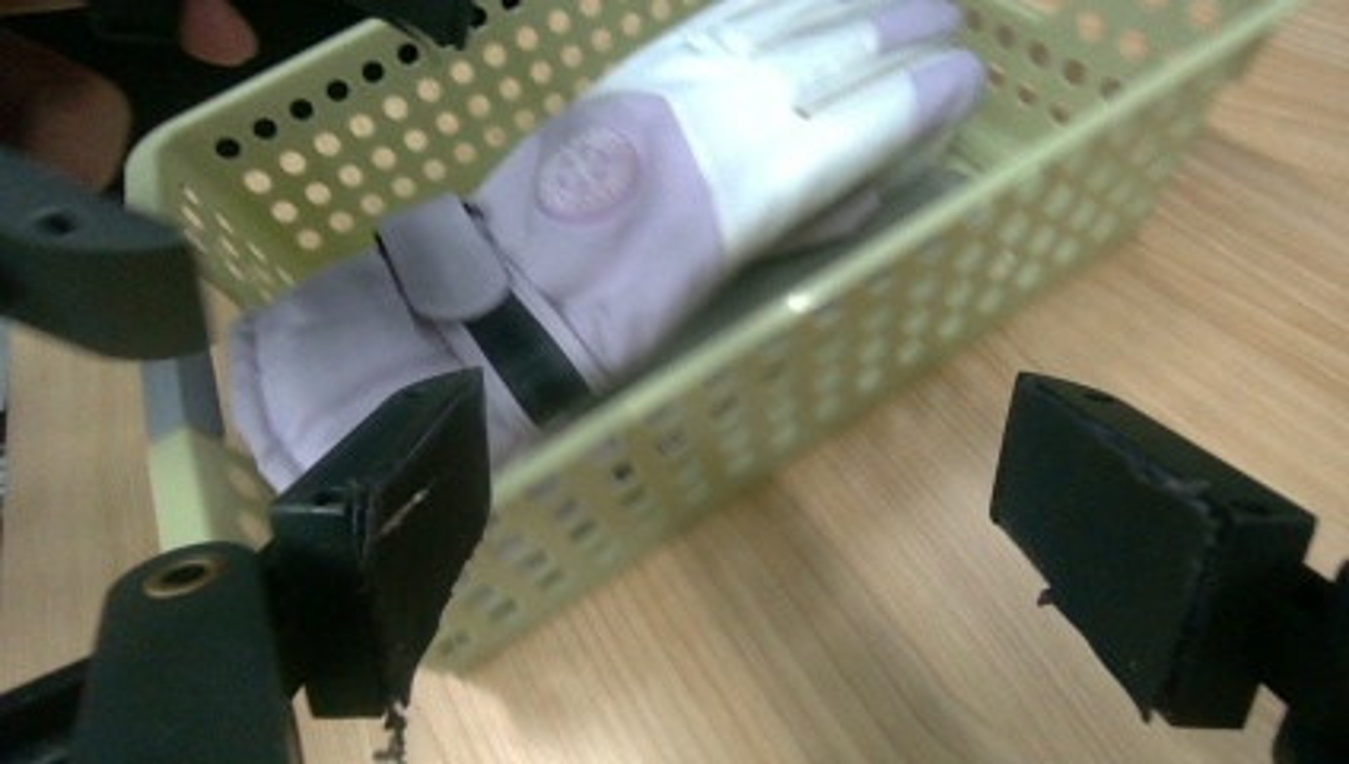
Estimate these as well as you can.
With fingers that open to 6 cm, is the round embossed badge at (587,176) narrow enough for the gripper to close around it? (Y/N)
Y
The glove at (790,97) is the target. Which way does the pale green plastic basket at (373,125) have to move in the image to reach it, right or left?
right
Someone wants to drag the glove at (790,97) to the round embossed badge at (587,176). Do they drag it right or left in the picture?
left
